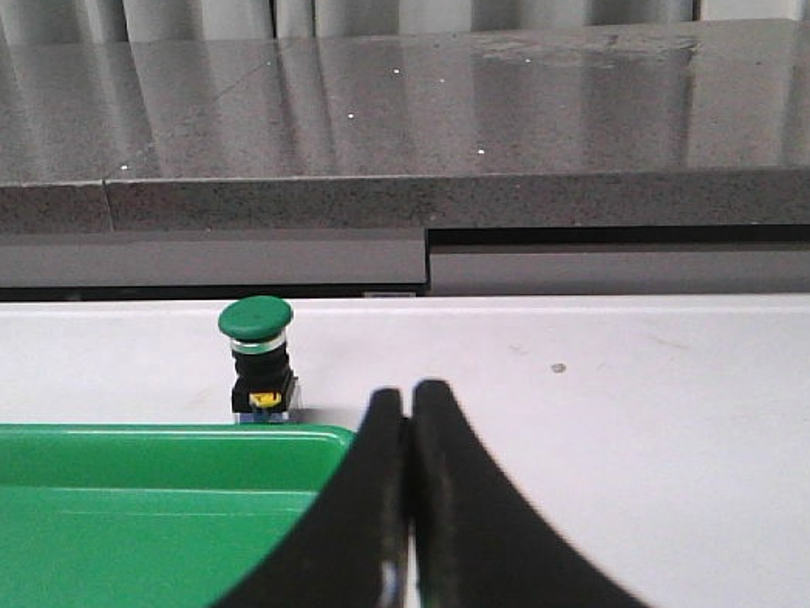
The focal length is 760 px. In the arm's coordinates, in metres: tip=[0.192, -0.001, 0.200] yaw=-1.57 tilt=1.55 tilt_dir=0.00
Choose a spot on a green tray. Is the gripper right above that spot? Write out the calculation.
Green tray: pixel (84, 523)
Spot straight below the gripper: below the picture
Offset right in the picture ≈ -0.167 m
Offset up in the picture ≈ 0.197 m
Picture right, in the arm's axes = (cos(yaw), sin(yaw)) = (cos(-1.57), sin(-1.57)) = (0.001, -1.000)
Picture up, in the arm's axes = (-sin(yaw), cos(yaw)) = (1.000, 0.001)
Move = offset right × picture right + offset up × picture up = -0.167 × (0.001, -1.000) + 0.197 × (1.000, 0.001) = (0.197, 0.167) m
Goal = tip + move = (0.192, -0.001) + (0.197, 0.167) = (0.389, 0.166) m
Length of the move = √(0.197² + 0.167²) = 0.258 m
Lined up (within 0.02 m)? 0.258 ≥ 0.02, so no
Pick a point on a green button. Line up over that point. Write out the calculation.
Green button: pixel (258, 317)
Spot straight below the gripper: below the picture
Offset right in the picture ≈ -0.084 m
Offset up in the picture ≈ 0.255 m
Picture right, in the arm's axes = (cos(yaw), sin(yaw)) = (cos(-1.57), sin(-1.57)) = (0.001, -1.000)
Picture up, in the arm's axes = (-sin(yaw), cos(yaw)) = (1.000, 0.001)
Move = offset right × picture right + offset up × picture up = -0.084 × (0.001, -1.000) + 0.255 × (1.000, 0.001) = (0.255, 0.084) m
Goal = tip + move = (0.192, -0.001) + (0.255, 0.084) = (0.447, 0.083) m
Length of the move = √(0.255² + 0.084²) = 0.268 m
Lined up to begin with (within 0.02 m)? 0.268 ≥ 0.02, so no
